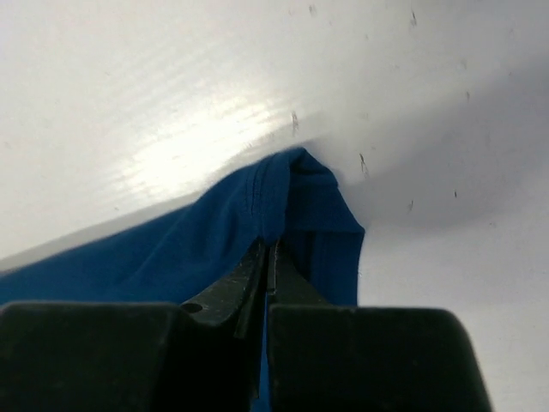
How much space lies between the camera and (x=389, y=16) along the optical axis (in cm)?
13.2

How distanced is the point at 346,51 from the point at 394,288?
113 millimetres

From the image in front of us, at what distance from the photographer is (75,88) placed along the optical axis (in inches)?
6.50

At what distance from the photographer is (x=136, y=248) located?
17.6 centimetres

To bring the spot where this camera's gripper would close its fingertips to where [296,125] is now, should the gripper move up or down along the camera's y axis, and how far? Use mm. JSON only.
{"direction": "up", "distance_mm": 54}

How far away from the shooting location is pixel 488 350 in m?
0.169

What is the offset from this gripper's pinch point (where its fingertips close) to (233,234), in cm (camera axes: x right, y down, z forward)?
(-1.7, -0.4, 0.8)

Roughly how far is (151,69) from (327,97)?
0.082 m

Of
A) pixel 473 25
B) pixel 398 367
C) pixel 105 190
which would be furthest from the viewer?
pixel 105 190

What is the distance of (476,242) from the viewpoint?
0.153m

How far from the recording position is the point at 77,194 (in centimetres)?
18.3

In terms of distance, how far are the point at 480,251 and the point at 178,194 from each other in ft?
0.484

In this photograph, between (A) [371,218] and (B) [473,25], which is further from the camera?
(A) [371,218]

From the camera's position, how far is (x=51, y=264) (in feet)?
0.629

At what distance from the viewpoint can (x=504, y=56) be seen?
12.9cm

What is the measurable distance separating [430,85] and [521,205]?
2.60 inches

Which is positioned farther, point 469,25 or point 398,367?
point 469,25

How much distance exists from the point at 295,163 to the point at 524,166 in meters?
0.096

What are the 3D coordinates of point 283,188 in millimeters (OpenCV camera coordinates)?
(1, -7, 143)

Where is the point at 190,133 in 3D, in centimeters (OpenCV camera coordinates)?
(-4.4, -3.4, 16.1)

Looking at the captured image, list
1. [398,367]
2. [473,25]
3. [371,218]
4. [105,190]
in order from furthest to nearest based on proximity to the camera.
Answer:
[105,190], [371,218], [473,25], [398,367]

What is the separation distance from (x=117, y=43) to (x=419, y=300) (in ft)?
0.625

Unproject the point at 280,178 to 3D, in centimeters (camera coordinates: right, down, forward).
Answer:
(-0.1, -1.1, 14.3)

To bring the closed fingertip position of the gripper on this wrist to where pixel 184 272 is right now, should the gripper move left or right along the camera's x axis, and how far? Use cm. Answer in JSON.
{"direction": "left", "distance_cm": 4.4}

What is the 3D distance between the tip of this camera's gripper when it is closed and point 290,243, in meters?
0.010

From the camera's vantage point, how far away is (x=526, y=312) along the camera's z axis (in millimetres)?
159

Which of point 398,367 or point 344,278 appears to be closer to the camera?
point 398,367
